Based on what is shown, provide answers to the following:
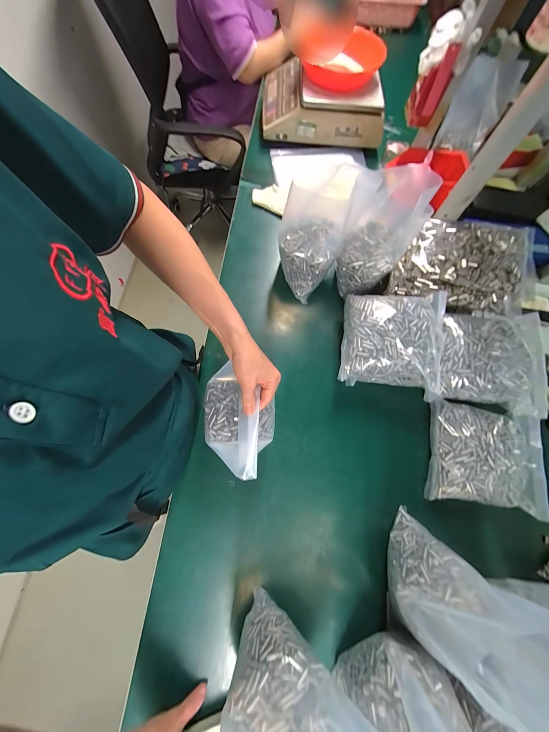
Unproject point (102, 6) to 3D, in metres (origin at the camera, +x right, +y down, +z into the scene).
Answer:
(-0.424, -0.886, 0.637)

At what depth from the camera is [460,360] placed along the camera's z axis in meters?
0.451

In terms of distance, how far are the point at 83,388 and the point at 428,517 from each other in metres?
0.547

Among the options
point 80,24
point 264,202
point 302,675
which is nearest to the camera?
point 302,675

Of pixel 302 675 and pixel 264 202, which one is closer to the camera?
pixel 302 675

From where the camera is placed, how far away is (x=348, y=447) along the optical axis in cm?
49.4

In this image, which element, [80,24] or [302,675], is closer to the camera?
[302,675]

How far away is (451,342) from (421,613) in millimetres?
404

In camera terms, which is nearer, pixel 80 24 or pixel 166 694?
pixel 166 694

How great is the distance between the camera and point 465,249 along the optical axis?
461 millimetres

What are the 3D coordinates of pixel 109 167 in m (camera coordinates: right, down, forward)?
(-0.157, -0.189, 0.246)

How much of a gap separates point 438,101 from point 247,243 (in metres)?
0.488

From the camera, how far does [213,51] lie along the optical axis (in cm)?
74.5

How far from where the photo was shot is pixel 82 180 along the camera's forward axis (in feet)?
0.706

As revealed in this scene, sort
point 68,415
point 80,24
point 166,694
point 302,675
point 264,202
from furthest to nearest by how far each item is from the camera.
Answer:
point 80,24, point 264,202, point 166,694, point 302,675, point 68,415

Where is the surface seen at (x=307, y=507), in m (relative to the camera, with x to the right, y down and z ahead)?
(0.058, 0.250, 0.455)

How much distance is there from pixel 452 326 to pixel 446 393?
0.412 feet

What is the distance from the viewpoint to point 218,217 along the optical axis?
1.473 m

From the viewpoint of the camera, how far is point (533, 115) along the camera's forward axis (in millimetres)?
338

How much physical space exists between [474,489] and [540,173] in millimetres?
821

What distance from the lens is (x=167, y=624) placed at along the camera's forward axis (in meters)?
0.387

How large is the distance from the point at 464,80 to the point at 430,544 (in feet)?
3.147

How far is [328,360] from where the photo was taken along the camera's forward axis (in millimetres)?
529
